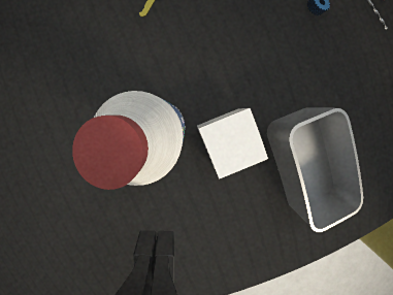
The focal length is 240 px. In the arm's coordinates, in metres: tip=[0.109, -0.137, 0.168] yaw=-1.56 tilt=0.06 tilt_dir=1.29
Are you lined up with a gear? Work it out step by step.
Gear: at (318, 4)
Going straight down, the gripper lands at: (173, 178)
Gap right in the picture ≈ 0.162 m
Gap up in the picture ≈ 0.206 m
Picture right, in the arm's axes = (cos(yaw), sin(yaw)) = (cos(-1.56), sin(-1.56)) = (0.011, -1.000)
Picture up, in the arm's axes = (-sin(yaw), cos(yaw)) = (1.000, 0.011)
Move = gap right * picture right + gap up * picture up = 0.162 * (0.011, -1.000) + 0.206 * (1.000, 0.011) = (0.208, -0.160) m
New position = tip + move = (0.109, -0.137) + (0.208, -0.160) = (0.317, -0.297) m
Distance to move = sqrt(0.208^2 + (-0.160)^2) = 0.262 m
Lined up (within 0.02 m)? 0.262 >= 0.02, so no
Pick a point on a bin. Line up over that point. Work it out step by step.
Bin: at (318, 164)
Going straight down, the gripper lands at: (173, 178)
Gap right in the picture ≈ 0.171 m
Gap up in the picture ≈ 0.020 m
Picture right, in the arm's axes = (cos(yaw), sin(yaw)) = (cos(-1.56), sin(-1.56)) = (0.011, -1.000)
Picture up, in the arm's axes = (-sin(yaw), cos(yaw)) = (1.000, 0.011)
Move = gap right * picture right + gap up * picture up = 0.171 * (0.011, -1.000) + 0.020 * (1.000, 0.011) = (0.022, -0.171) m
New position = tip + move = (0.109, -0.137) + (0.022, -0.171) = (0.131, -0.308) m
Distance to move = sqrt(0.022^2 + (-0.171)^2) = 0.172 m
Lined up already (within 0.02 m)? 0.172 >= 0.02, so no
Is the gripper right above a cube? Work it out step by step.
Cube: at (232, 141)
Going straight down, the gripper lands at: (173, 178)
Gap right in the picture ≈ 0.056 m
Gap up in the picture ≈ 0.047 m
Picture right, in the arm's axes = (cos(yaw), sin(yaw)) = (cos(-1.56), sin(-1.56)) = (0.011, -1.000)
Picture up, in the arm's axes = (-sin(yaw), cos(yaw)) = (1.000, 0.011)
Move = gap right * picture right + gap up * picture up = 0.056 * (0.011, -1.000) + 0.047 * (1.000, 0.011) = (0.048, -0.055) m
New position = tip + move = (0.109, -0.137) + (0.048, -0.055) = (0.157, -0.192) m
Distance to move = sqrt(0.048^2 + (-0.055)^2) = 0.073 m
Lined up (within 0.02 m)? 0.073 >= 0.02, so no
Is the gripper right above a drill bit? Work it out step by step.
Drill bit: at (370, 3)
Going straight down, the gripper lands at: (173, 178)
Gap right in the picture ≈ 0.264 m
Gap up in the picture ≈ 0.245 m
Picture right, in the arm's axes = (cos(yaw), sin(yaw)) = (cos(-1.56), sin(-1.56)) = (0.011, -1.000)
Picture up, in the arm's axes = (-sin(yaw), cos(yaw)) = (1.000, 0.011)
Move = gap right * picture right + gap up * picture up = 0.264 * (0.011, -1.000) + 0.245 * (1.000, 0.011) = (0.248, -0.261) m
New position = tip + move = (0.109, -0.137) + (0.248, -0.261) = (0.357, -0.398) m
Distance to move = sqrt(0.248^2 + (-0.261)^2) = 0.360 m
Lined up (within 0.02 m)? 0.360 >= 0.02, so no
